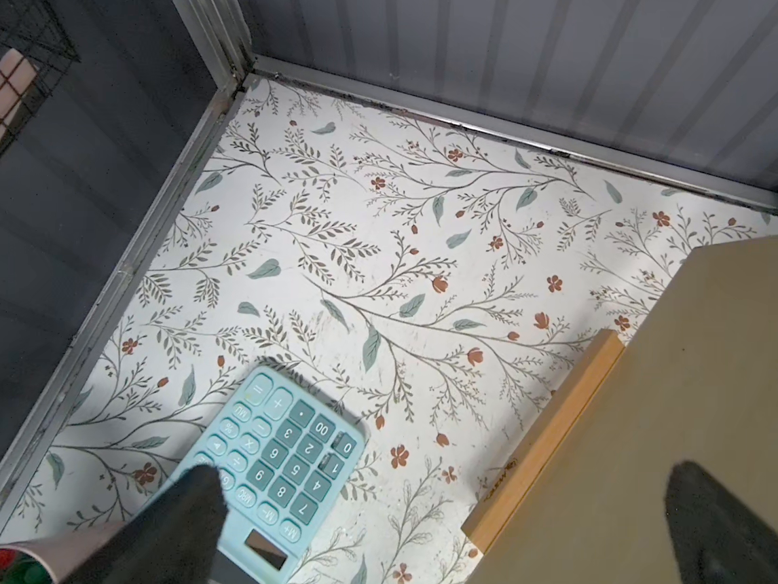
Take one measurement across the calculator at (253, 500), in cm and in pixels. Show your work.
True span ≈ 11.7 cm
Edges: (187, 454), (310, 541)
Apparent span = √((310 − 187)² + (541 − 454)²) = 151 px
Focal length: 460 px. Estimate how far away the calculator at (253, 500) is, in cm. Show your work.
Depth = focal length × true span ÷ apparent span = 460 × 11.7 ÷ 151 = 35.6 cm
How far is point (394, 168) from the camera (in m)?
0.511
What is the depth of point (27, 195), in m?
0.380
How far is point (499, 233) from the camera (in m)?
0.484
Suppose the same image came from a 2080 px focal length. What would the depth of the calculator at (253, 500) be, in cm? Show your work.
Depth = focal length × true span ÷ apparent span = 2080 × 11.7 ÷ 151 = 161.2 cm
